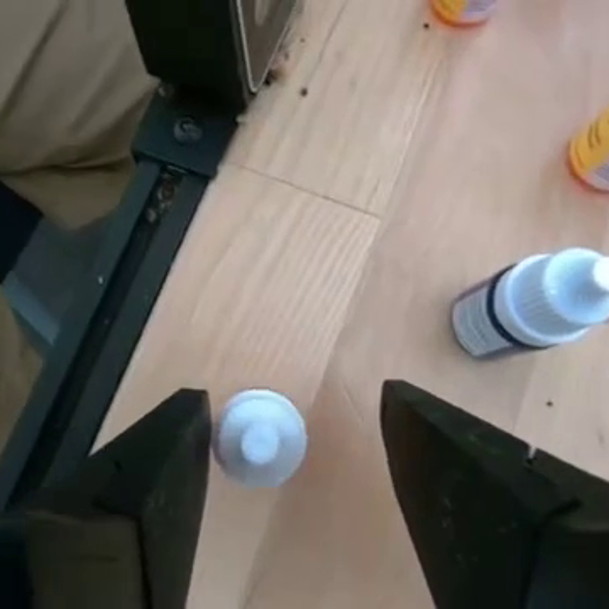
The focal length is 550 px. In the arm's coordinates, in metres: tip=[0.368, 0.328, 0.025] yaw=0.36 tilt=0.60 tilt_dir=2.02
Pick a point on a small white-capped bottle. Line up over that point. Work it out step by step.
Small white-capped bottle: at (530, 312)
Going straight down, the gripper lands at: (294, 407)
Error right in the image ≈ 0.044 m
Error up in the image ≈ 0.017 m
Image right, in the arm's axes = (cos(yaw), sin(yaw)) = (cos(0.36), sin(0.36)) = (0.936, 0.352)
Image up, in the arm's axes = (-sin(yaw), cos(yaw)) = (-0.352, 0.936)
Move = error right × image right + error up × image up = 0.044 × (0.936, 0.352) + 0.017 × (-0.352, 0.936) = (0.035, 0.031) m
New position = tip + move = (0.368, 0.328) + (0.035, 0.031) = (0.403, 0.359) m
Distance to move = √(0.035² + 0.031²) = 0.047 m
Lined up already (within 0.02 m)? 0.047 ≥ 0.02, so no
